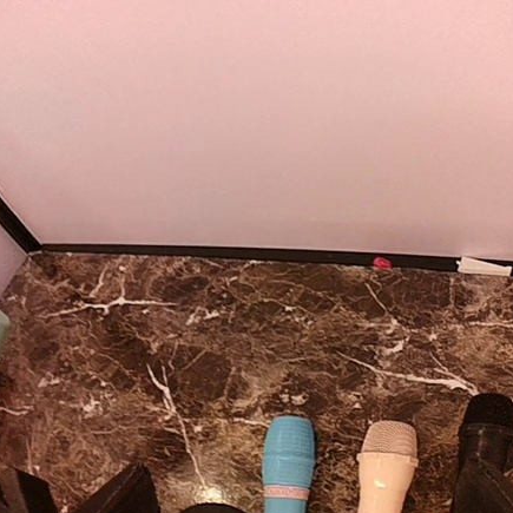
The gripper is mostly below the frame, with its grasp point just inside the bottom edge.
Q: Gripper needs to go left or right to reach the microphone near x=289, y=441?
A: Looks like left.
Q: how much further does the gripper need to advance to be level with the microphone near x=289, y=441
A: The microphone near x=289, y=441: 0.165 metres.
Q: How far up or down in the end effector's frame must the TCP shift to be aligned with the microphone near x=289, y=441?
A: You'd move 0.163 metres down.
